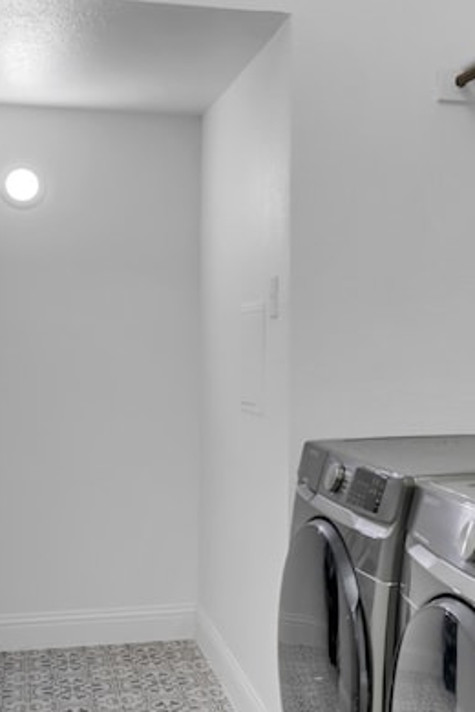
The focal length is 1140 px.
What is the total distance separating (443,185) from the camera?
9.40 ft

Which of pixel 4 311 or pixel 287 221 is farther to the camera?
pixel 4 311

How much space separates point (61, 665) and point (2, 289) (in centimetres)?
126

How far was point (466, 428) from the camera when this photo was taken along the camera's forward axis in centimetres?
290

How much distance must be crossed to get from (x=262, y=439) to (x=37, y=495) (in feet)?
4.03

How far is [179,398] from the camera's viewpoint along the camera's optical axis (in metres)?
4.16

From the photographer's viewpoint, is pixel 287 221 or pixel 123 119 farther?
pixel 123 119

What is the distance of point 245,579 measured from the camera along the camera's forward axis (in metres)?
3.38

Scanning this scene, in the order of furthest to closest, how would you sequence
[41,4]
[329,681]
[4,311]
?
1. [4,311]
2. [41,4]
3. [329,681]

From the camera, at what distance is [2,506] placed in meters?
4.04

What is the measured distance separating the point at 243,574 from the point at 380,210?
119 cm

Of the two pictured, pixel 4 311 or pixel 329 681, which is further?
pixel 4 311

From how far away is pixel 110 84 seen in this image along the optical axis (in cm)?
359

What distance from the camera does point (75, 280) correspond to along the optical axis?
4048 millimetres

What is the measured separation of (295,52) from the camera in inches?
109

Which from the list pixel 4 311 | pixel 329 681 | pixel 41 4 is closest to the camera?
pixel 329 681

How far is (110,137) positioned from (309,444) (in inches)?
74.0

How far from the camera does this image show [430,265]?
2.87 metres

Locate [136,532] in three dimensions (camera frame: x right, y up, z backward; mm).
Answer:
(-353, -612, -4162)

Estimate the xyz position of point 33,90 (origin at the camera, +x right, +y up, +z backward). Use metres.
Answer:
(-0.67, 0.87, -3.70)

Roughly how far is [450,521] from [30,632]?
2541 mm

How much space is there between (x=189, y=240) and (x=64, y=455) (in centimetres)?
87

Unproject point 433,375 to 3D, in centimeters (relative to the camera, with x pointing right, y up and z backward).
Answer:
(50, -5, -289)
